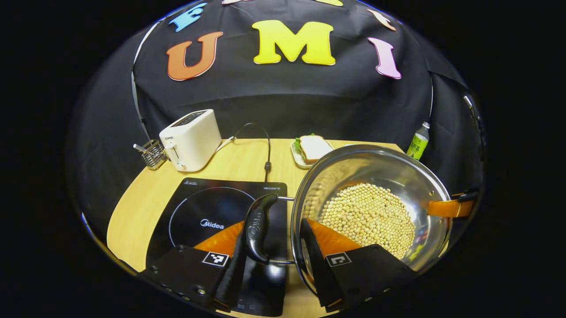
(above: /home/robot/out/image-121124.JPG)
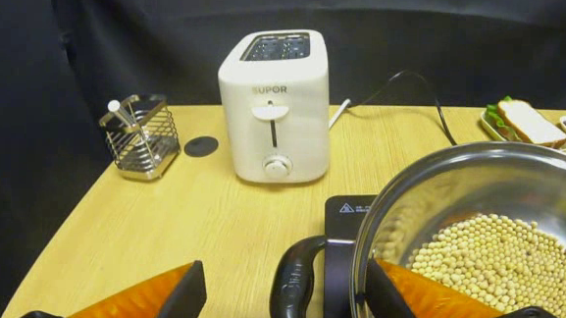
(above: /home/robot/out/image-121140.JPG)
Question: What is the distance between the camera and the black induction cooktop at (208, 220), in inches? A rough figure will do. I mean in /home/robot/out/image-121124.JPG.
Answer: The camera is 8 inches from the black induction cooktop at (208, 220).

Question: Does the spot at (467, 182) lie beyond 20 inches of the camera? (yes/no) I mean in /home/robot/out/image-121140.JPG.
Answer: no

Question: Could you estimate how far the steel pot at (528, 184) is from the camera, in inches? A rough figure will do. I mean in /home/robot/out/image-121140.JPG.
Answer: Roughly 8 inches.

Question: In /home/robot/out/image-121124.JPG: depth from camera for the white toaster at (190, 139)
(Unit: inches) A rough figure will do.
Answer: I'd say 13 inches.

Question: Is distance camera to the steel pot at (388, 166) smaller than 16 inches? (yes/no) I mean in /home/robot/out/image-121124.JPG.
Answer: yes

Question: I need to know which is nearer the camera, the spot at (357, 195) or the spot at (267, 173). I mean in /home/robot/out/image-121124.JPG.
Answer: Going with the spot at (357, 195).

